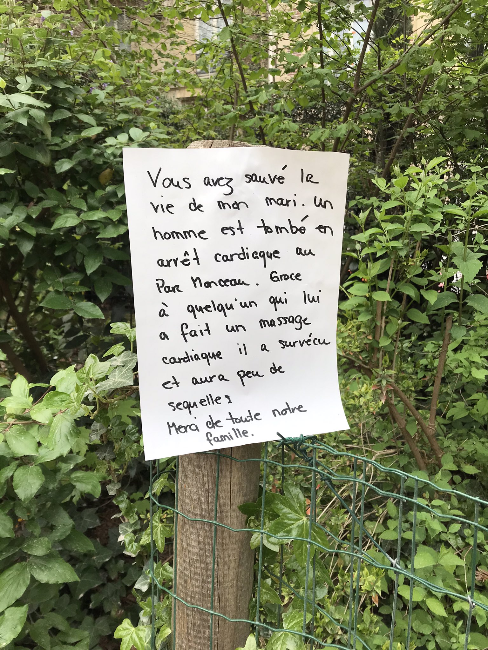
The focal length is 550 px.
the handwritten note located at (x=235, y=293) actual length (centimeters):
29.6
the handwritten note located at (x=235, y=293) real width (centimeters):
20.4
depth reading for the top of wooden post located at (x=219, y=144) (centimeters):
55.6
the handwritten note located at (x=235, y=293) depth (centimeters):
55.6
